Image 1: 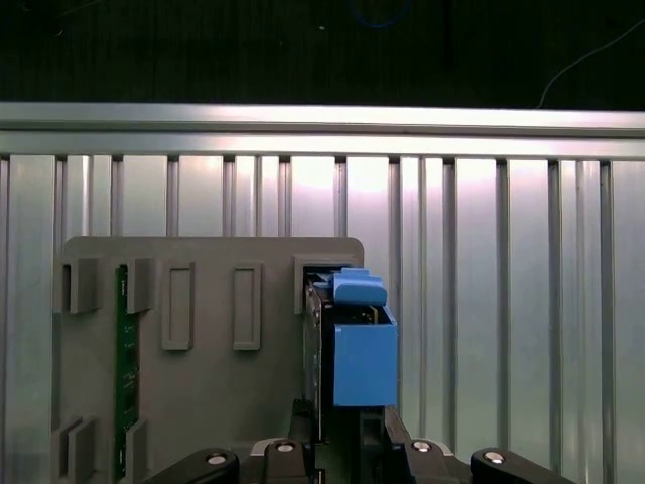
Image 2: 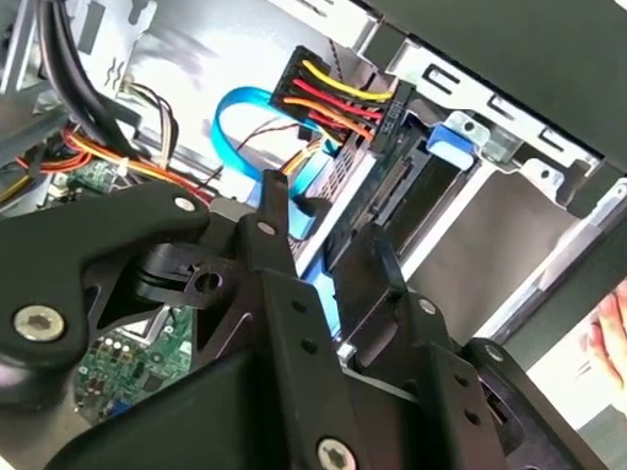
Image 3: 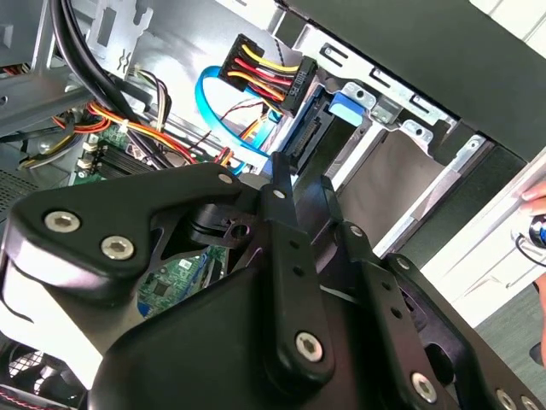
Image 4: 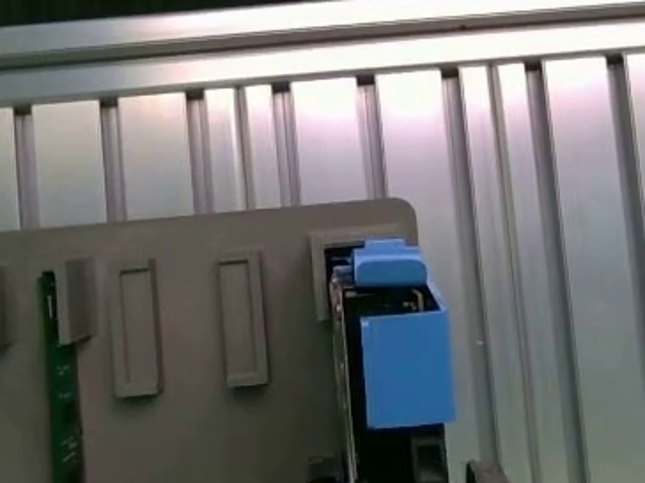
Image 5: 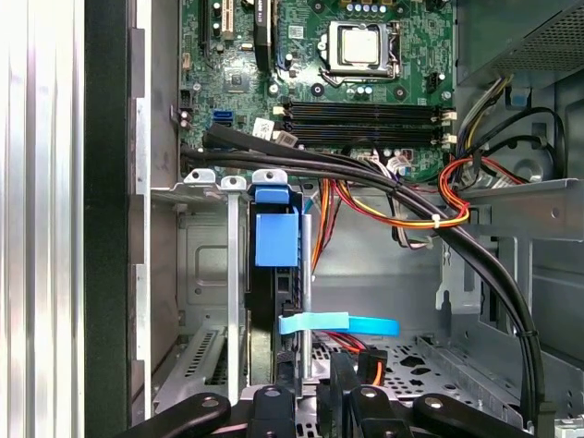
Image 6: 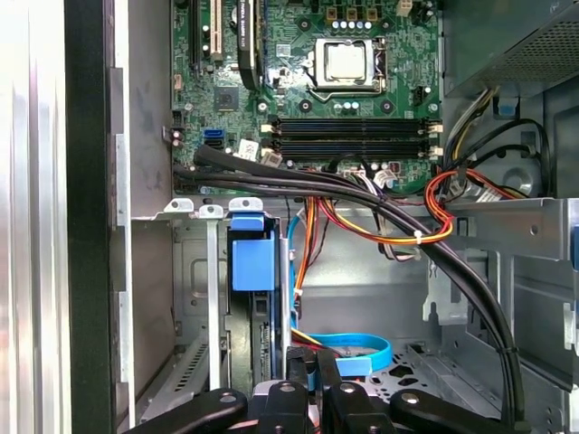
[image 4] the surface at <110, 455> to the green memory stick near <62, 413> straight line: 3.2 centimetres
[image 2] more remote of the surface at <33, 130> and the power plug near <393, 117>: the surface at <33, 130>
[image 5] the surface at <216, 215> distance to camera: 33.0 centimetres
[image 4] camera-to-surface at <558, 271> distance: 32.3 centimetres
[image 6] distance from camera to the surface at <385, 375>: 28.9 centimetres
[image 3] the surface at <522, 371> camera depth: 165.3 centimetres
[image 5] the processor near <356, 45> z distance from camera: 32.1 centimetres
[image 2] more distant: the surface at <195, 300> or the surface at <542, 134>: the surface at <542, 134>
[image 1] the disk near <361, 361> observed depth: 12.0 centimetres
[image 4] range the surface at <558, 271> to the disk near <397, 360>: 18.6 centimetres
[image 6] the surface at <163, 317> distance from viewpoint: 28.9 centimetres
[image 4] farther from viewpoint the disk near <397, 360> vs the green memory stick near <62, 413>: the green memory stick
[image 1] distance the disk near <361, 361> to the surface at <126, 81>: 120.8 centimetres
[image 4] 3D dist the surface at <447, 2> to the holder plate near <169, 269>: 17.7 centimetres
